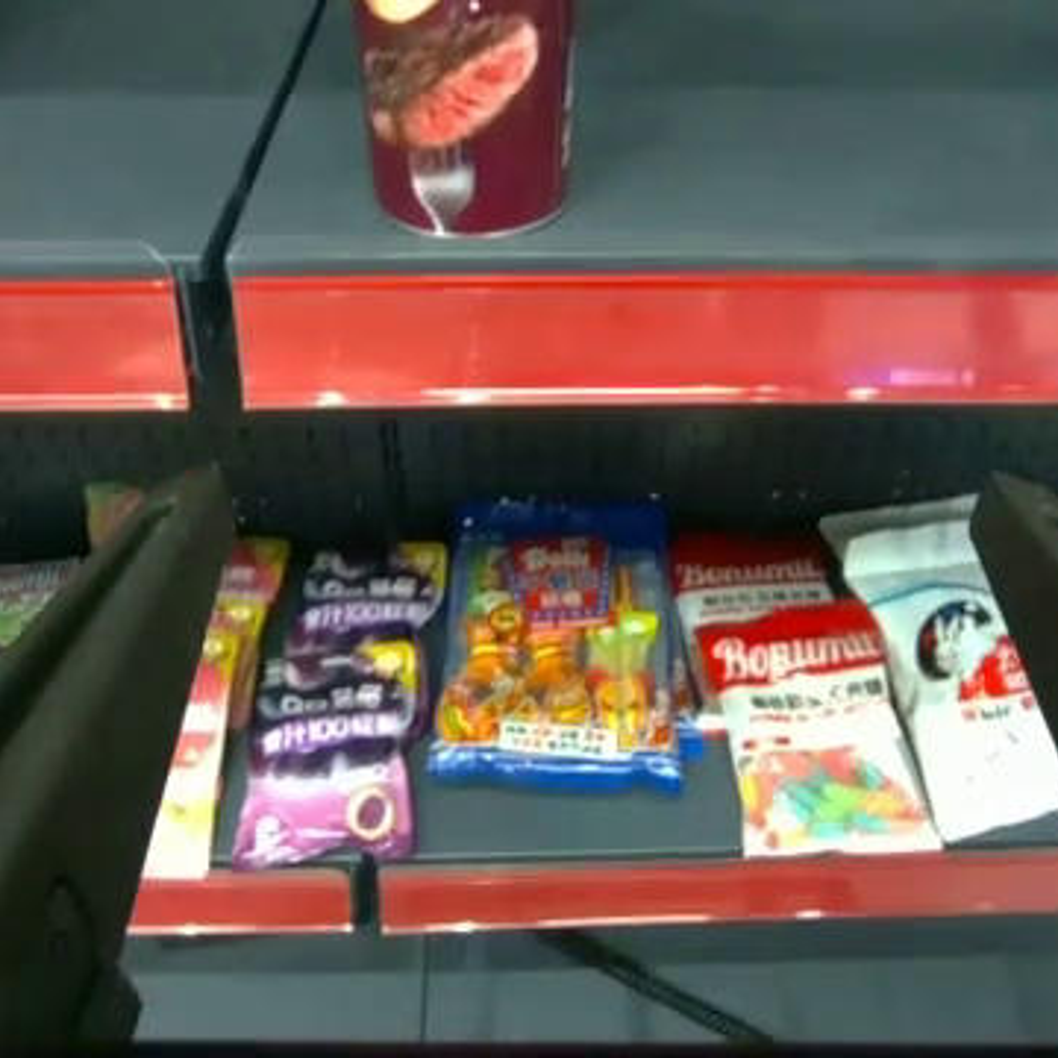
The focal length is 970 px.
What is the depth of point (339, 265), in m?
0.295
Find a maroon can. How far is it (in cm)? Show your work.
Pixel: (462, 57)
Edge pixels: (368, 119), (568, 119)
Size in pixels = 568 - 368 = 200 px
True size ≈ 6.1 cm
Depth = focal length × true size / size in pixels = 970 × 6.1 / 200 = 29.6 cm
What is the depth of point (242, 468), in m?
0.748
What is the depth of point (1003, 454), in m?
0.759
